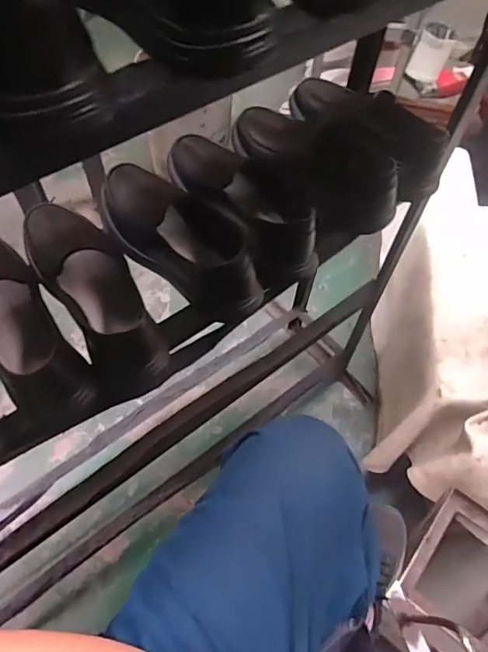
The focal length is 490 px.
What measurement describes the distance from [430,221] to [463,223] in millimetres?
92

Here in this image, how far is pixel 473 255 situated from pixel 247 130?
66.2cm

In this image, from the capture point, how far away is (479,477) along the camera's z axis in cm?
85.5

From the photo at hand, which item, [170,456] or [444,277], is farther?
[170,456]

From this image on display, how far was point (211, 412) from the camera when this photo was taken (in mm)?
862

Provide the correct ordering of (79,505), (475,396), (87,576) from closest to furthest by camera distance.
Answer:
(79,505)
(475,396)
(87,576)

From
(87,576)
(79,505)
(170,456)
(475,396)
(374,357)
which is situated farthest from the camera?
(374,357)

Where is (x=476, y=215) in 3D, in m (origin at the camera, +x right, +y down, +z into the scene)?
(0.563, -0.266, 1.177)

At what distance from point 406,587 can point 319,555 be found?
496mm

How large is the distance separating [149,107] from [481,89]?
1519mm

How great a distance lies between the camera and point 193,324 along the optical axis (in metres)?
0.573

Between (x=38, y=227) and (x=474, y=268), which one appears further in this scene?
(x=474, y=268)

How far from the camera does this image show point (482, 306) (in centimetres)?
100.9

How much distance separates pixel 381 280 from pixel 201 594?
698 mm

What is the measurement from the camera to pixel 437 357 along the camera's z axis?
92.9 cm

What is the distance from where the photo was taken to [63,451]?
45.80 inches

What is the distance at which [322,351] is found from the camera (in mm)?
1276

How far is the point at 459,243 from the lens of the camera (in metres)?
1.106

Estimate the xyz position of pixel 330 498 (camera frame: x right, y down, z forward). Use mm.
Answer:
(75, 149, 420)

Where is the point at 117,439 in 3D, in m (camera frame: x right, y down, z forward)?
(-0.278, 0.249, 1.070)

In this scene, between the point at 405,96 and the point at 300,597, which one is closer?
the point at 300,597

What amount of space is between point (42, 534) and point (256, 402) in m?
0.633

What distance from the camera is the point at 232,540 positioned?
1.331 feet
